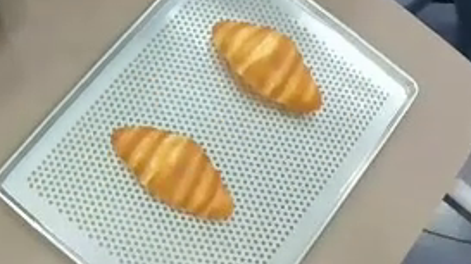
will need to grip the golden-brown croissant bread at (x=176, y=171), how wide is it
(in cm) In reality, the golden-brown croissant bread at (x=176, y=171) is 7 centimeters wide.
